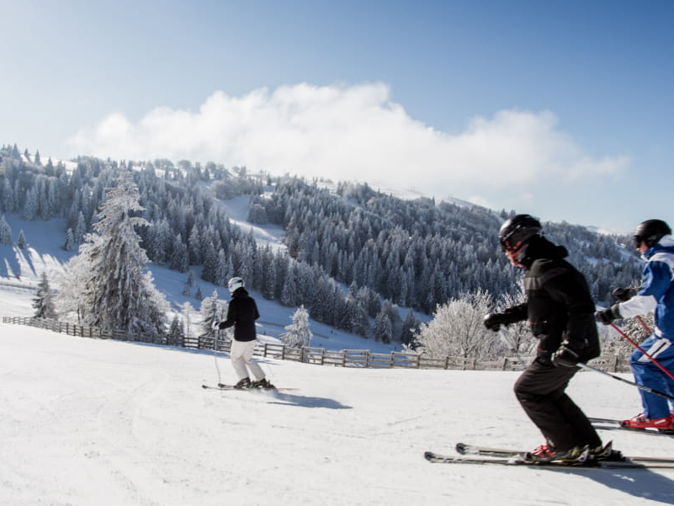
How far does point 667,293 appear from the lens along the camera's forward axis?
546 cm

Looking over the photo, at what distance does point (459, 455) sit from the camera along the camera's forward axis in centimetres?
440

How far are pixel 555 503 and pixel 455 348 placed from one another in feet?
129

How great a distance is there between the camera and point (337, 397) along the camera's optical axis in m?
7.68

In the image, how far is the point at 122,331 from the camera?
30.2m

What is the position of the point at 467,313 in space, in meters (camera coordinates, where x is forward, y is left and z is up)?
(43.24, -10.59, -5.39)

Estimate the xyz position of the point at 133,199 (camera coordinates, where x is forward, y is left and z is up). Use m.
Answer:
(30.54, 12.97, 3.18)

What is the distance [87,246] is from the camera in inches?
1214

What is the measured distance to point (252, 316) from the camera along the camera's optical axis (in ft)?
27.8

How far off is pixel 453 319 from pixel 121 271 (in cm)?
2700

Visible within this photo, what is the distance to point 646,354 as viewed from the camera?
5620mm

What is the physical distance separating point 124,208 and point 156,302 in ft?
21.5

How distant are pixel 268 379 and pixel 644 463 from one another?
6.86 metres

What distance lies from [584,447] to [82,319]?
3347 centimetres

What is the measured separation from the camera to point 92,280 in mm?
30877

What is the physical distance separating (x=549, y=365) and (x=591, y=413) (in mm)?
3411

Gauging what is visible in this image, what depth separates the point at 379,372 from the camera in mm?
12881

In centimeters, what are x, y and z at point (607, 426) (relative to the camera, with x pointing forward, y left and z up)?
(570, -292, -195)
